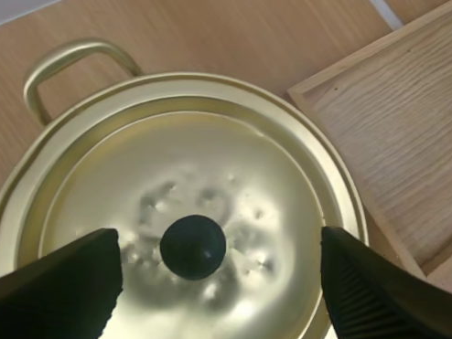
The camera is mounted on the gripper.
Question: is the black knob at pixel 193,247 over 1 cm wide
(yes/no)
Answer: Yes.

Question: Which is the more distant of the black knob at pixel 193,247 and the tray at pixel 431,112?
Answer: tray

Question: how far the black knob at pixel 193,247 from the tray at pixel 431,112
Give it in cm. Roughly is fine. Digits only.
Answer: 22

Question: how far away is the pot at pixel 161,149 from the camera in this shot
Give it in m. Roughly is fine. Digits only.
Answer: 0.17

